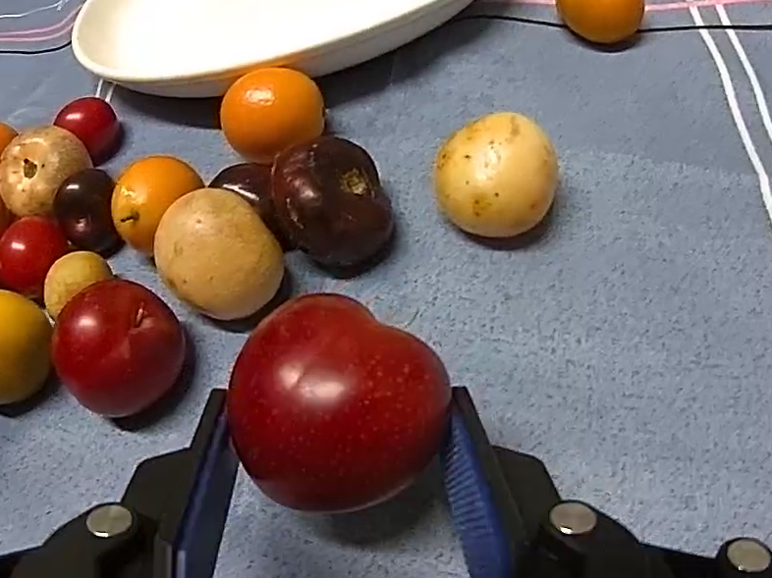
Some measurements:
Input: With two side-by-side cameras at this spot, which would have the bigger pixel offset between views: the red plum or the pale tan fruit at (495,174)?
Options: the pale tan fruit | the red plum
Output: the red plum
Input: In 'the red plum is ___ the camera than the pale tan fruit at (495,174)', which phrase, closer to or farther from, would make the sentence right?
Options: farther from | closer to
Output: closer to
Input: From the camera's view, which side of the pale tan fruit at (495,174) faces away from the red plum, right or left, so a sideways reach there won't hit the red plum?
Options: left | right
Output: right
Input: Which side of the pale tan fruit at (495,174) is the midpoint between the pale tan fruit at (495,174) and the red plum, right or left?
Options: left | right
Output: left
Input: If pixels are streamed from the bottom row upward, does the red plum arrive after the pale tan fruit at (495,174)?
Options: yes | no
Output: no
